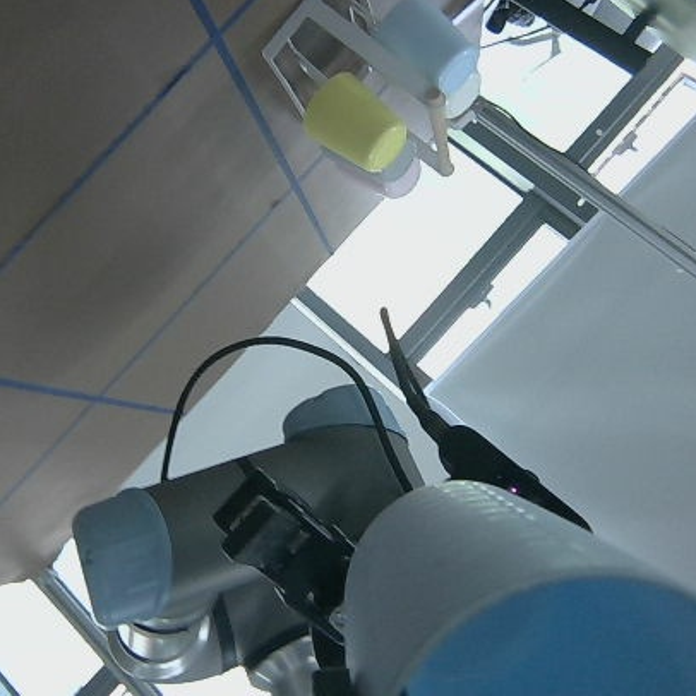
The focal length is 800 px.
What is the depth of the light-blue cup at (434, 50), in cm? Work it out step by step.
Real span ~ 9.8 cm
Opposite edges: (393, 11), (465, 80)
Span in the image = sqrt((465 - 393)**2 + (80 - 11)**2) = 100 px
Distance = focal length * real span / span in the image = 800 * 9.8 / 100 = 78.4 cm
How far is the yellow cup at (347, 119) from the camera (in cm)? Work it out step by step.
Real span ~ 10.0 cm
Opposite edges: (316, 91), (393, 160)
Span in the image = sqrt((393 - 316)**2 + (160 - 91)**2) = 103 px
Distance = focal length * real span / span in the image = 800 * 10.0 / 103 = 77.7 cm
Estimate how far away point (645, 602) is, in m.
0.139
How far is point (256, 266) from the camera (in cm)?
120.3
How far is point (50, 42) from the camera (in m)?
0.560
